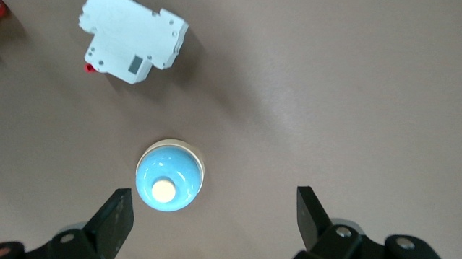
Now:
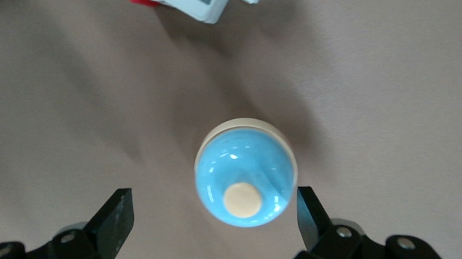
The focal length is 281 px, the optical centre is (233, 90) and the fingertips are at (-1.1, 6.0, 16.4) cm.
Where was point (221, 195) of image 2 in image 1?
[150, 189]
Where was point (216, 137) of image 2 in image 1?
[149, 153]
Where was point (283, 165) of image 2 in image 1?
[192, 168]
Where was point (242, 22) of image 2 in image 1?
[162, 79]
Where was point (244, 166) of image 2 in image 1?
[165, 170]
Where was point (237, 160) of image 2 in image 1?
[161, 167]
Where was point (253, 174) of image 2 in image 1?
[172, 174]
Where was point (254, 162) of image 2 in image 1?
[173, 167]
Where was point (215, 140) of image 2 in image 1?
[148, 155]
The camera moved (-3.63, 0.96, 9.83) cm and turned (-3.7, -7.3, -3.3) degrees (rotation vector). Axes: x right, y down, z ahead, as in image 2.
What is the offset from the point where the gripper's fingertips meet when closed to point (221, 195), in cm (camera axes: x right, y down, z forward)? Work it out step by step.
In image 1: (150, 189)
Lens distortion: small
Without the rotation = (150, 189) rotated by (3.7, 7.3, 3.3) degrees = (184, 163)
Disparity in x = 184 - 221 = -37 px
Pixels from centre = 184 - 233 = -49 px
Depth = (focal length · move right - pixels from centre · move ahead) / disparity = (281 · (-3.63) - (-49) · 9.83) / (-37) = (-1020.03 - (-481.67)) / (-37) = -538.36 / (-37) = 14.6 cm
Right of the camera = (x - centre x) · depth / focal length = (221 - 233) · 14.6 / 281 = -0.6 cm
Down from the camera = (y - centre y) · depth / focal length = (195 - 90) · 14.6 / 281 = 5.5 cm
From the fingertips = (right, down, depth) - fingertips = (-0.6, 5.5, 14.6) - (-1.1, 6.0, 16.4) = (0.5, -0.5, -1.8) cm
Between the fingers? yes
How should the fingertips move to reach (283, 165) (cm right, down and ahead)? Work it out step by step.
In image 1: (192, 168)
Lens distortion: small
Without the rotation = (192, 168) rotated by (3.7, 7.3, 3.3) degrees = (225, 147)
Disparity in x = 225 - 283 = -58 px
Pixels from centre = 225 - 233 = -8 px
Depth = (focal length · move right - pixels from centre · move ahead) / disparity = (281 · (-3.63) - (-8) · 9.83) / (-58) = (-1020.03 - (-78.64)) / (-58) = -941.39 / (-58) = 16.2 cm
Right of the camera = (x - centre x) · depth / focal length = (283 - 233) · 16.2 / 281 = 2.9 cm
Down from the camera = (y - centre y) · depth / focal length = (165 - 90) · 16.2 / 281 = 4.3 cm
From the fingertips = (right, down, depth) - fingertips = (2.9, 4.3, 16.2) - (-1.1, 6.0, 16.4) = (4.0, -1.7, -0.2) cm
Between the fingers? maybe
